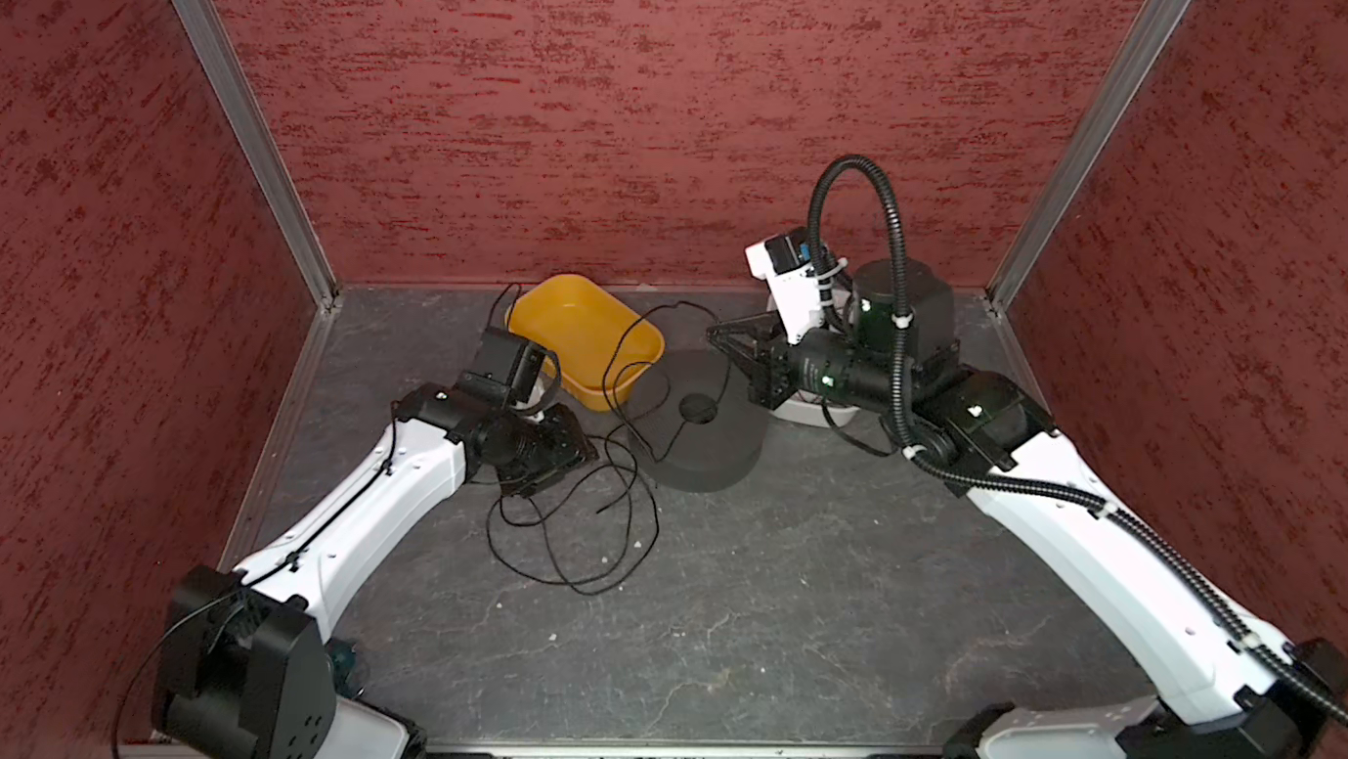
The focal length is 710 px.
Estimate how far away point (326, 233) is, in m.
1.185
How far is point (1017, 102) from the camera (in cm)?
99.3
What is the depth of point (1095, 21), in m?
0.907
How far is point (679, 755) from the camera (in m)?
0.793
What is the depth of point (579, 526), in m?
0.966
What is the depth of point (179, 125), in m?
0.885
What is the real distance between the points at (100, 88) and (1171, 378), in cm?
128.0
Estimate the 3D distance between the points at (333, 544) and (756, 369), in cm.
37.5
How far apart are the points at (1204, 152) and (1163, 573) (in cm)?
65.1
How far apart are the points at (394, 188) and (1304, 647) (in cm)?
113.2
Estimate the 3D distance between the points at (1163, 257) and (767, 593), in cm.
65.7
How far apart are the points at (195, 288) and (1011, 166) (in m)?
1.170
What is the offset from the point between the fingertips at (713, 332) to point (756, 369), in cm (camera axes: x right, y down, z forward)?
3.4, 3.5, -4.5
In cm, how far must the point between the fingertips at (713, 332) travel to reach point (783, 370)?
10.3
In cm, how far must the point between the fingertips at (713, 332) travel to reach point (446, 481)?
28.7
